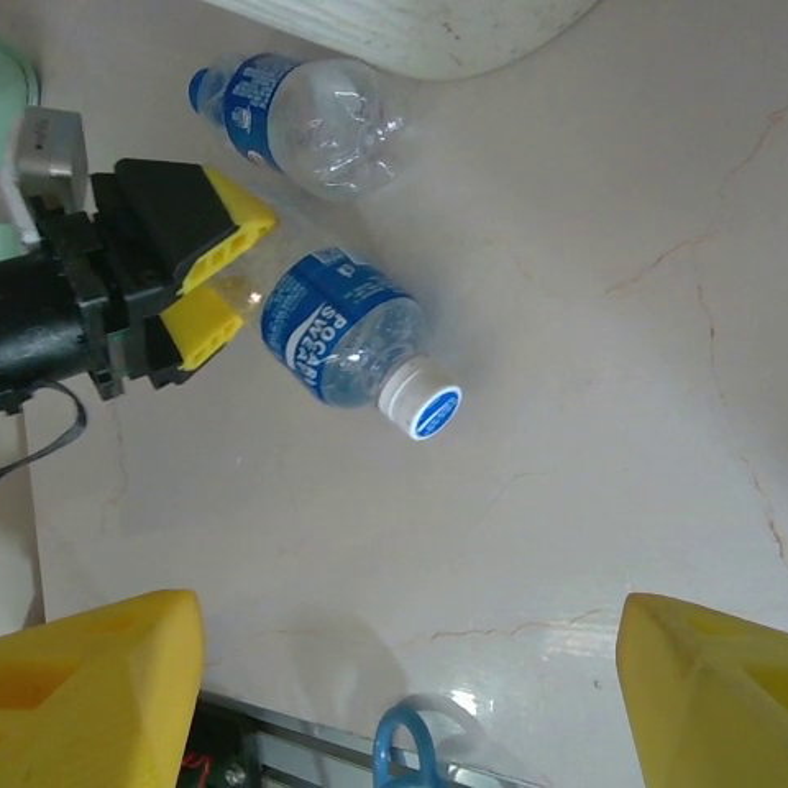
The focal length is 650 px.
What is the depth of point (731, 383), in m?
0.233
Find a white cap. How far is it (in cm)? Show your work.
Position in the image: (417, 401)
Opposite edges: (395, 425), (443, 372)
Size in the image = √((443 - 395)² + (425 - 372)²) = 72 px
Actual size ≈ 3.0 cm
Distance = focal length · actual size / size in the image = 650 · 3.0 / 72 = 27.1 cm
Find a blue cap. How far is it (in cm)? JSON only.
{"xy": [199, 77], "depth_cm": 36.2}
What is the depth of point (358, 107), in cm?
28.8
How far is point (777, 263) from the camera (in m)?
0.221
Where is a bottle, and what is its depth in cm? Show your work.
Position in the image: (324, 122)
Opposite edges: (293, 178), (301, 62)
Size in the image = √((301 - 293)² + (178 - 62)²) = 116 px
Actual size ≈ 5.2 cm
Distance = focal length · actual size / size in the image = 650 · 5.2 / 116 = 29.1 cm
